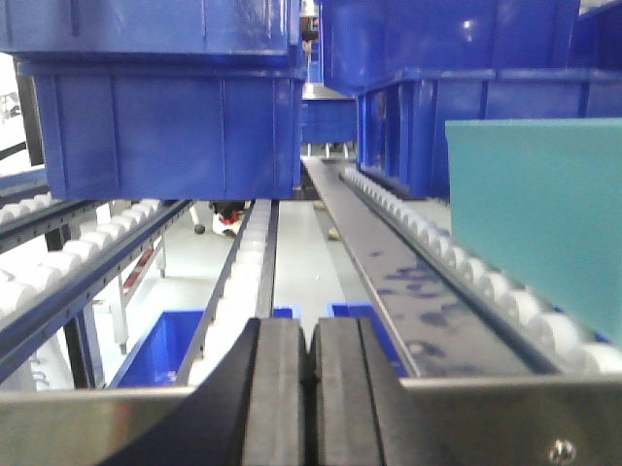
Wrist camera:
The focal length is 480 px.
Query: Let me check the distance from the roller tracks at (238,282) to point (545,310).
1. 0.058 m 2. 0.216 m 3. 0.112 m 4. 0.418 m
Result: 2. 0.216 m
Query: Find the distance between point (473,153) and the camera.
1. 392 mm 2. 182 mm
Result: 1. 392 mm
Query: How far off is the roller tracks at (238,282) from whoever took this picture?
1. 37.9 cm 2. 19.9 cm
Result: 1. 37.9 cm
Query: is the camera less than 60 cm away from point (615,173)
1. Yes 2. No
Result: 1. Yes
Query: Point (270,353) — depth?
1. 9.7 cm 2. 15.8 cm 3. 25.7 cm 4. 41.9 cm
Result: 1. 9.7 cm
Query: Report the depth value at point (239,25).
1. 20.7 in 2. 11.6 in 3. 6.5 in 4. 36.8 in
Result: 1. 20.7 in
